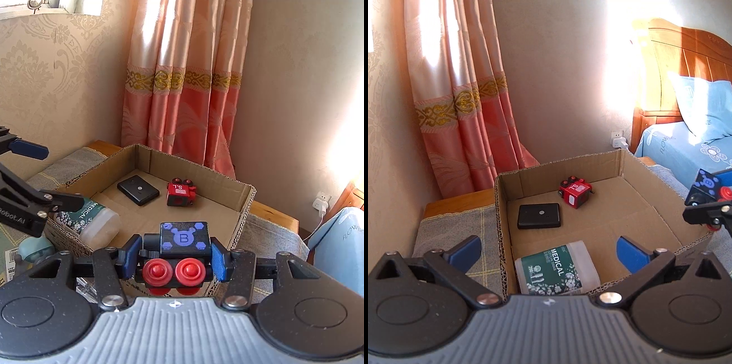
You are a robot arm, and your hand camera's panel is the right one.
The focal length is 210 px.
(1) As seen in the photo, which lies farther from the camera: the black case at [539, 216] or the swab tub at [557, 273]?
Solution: black case
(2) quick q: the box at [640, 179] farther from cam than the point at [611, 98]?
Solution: No
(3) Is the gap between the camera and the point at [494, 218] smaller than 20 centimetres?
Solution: No
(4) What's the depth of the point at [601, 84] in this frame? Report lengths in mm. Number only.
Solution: 1038
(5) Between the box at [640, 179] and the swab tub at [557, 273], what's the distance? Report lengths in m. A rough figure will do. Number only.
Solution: 0.24
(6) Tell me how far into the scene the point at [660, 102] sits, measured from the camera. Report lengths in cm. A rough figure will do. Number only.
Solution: 95
